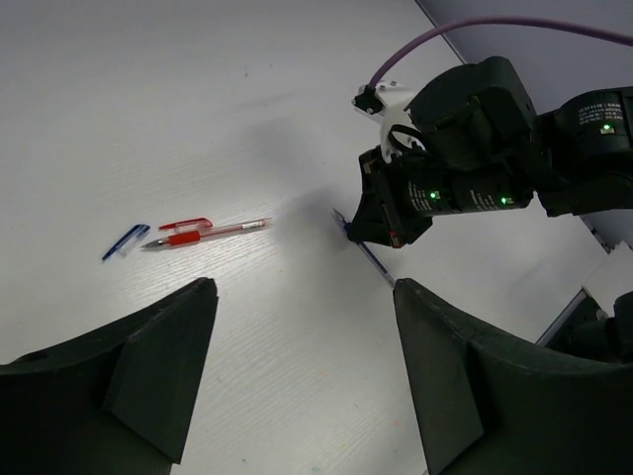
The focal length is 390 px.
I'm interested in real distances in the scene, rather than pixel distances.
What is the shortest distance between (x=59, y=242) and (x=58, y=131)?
120 mm

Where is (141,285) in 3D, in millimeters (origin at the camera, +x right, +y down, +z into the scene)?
(-162, 39, 352)

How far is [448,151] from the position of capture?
0.284 meters

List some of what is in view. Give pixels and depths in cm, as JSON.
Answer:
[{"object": "thin red pen", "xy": [209, 235], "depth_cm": 39.4}]

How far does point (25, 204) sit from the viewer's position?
1.112 feet

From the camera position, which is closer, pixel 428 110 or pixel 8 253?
pixel 428 110

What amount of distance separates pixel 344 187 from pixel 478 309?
0.775ft

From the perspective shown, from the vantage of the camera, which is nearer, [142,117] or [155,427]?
[155,427]

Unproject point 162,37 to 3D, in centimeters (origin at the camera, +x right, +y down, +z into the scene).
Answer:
(-19.4, -25.5, 47.4)

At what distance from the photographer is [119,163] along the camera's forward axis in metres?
0.388

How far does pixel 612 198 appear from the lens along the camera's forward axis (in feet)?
0.841

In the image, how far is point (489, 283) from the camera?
532 mm

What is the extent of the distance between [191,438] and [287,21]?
1.855 ft

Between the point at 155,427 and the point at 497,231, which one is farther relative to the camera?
the point at 497,231

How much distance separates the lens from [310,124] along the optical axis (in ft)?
1.688

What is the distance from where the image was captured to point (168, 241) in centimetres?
37.2

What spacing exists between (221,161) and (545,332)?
1.613 feet

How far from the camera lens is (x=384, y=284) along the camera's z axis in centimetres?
46.1
